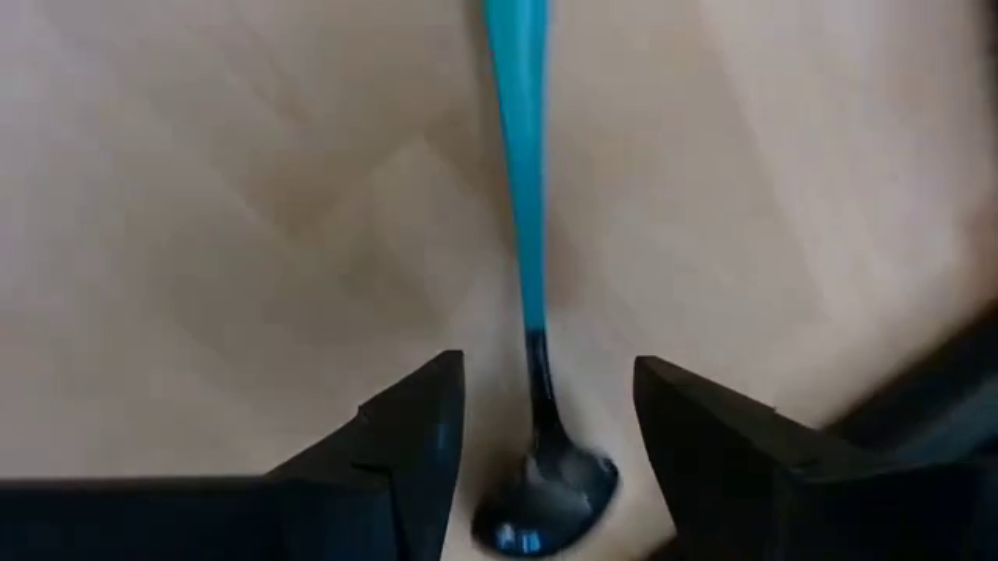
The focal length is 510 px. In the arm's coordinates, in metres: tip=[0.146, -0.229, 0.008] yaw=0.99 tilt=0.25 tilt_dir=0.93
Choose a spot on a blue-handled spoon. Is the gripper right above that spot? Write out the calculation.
Blue-handled spoon: pixel (524, 281)
Where the gripper would land: (534, 344)
Offset right in the picture ≈ -0.002 m
Offset up in the picture ≈ 0.016 m
Picture right, in the arm's axes = (cos(yaw), sin(yaw)) = (cos(0.99), sin(0.99)) = (0.549, 0.836)
Picture up, in the arm's axes = (-sin(yaw), cos(yaw)) = (-0.836, 0.549)
Move = offset right · picture right + offset up · picture up = -0.002 · (0.549, 0.836) + 0.016 · (-0.836, 0.549) = (-0.014, 0.007) m
New position = tip + move = (0.146, -0.229) + (-0.014, 0.007) = (0.132, -0.222) m
Distance to move = √((-0.014)² + 0.007²) = 0.016 m
Lined up (within 0.02 m)? 0.016 < 0.02, so yes
